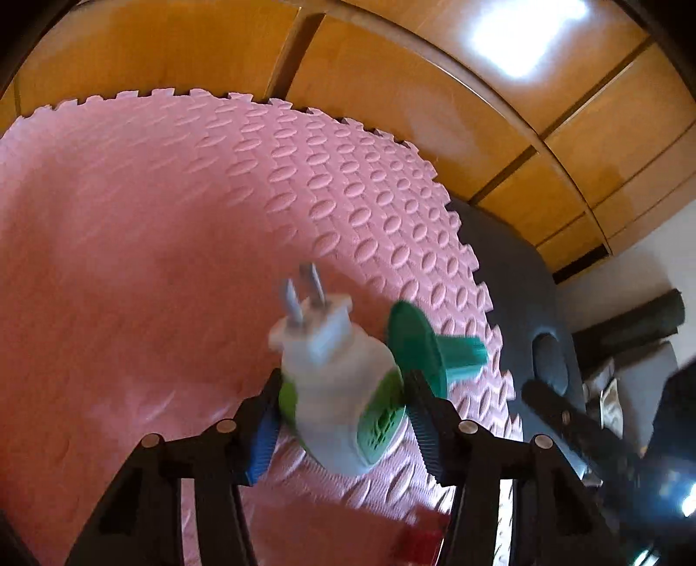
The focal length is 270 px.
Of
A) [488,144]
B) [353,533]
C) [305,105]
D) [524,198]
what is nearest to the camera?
[353,533]

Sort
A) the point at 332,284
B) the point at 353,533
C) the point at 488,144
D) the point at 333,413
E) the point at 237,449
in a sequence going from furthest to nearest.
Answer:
the point at 488,144 → the point at 332,284 → the point at 353,533 → the point at 333,413 → the point at 237,449

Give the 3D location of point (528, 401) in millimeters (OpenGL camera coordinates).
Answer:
(112, -60, -129)

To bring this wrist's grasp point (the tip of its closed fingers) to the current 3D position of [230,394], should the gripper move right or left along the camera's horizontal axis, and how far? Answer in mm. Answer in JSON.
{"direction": "left", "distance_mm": 54}

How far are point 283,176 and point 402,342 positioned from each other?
0.474 ft

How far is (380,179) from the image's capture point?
0.774ft

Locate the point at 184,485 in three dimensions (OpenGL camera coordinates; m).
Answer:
(-0.073, -0.082, -0.084)

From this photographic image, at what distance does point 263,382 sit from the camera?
0.401 ft

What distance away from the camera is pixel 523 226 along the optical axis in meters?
0.529

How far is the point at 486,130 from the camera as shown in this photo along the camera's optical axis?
28.8cm

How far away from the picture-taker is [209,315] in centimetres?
12.2

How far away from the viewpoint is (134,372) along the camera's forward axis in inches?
3.67

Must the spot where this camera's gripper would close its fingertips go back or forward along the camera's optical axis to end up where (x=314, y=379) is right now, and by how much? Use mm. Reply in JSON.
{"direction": "back", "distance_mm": 41}

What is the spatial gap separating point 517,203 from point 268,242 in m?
0.527

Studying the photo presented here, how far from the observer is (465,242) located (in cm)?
28.7

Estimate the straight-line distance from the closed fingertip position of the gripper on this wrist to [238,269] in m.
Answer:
0.081

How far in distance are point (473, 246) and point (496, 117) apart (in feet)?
0.669

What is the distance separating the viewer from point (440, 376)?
0.123 meters

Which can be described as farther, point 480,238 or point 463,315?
point 480,238

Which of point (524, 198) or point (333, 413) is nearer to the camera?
point (333, 413)

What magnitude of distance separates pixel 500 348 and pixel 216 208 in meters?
0.261

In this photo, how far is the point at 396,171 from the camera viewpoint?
0.257 metres

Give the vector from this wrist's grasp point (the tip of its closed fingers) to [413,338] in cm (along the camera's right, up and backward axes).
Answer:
(3.6, 1.6, -0.9)

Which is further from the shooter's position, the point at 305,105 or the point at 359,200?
the point at 305,105

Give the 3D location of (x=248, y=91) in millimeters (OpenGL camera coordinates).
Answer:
(-106, 231, -207)

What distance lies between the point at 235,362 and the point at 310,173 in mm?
155

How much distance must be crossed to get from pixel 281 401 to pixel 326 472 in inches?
2.25
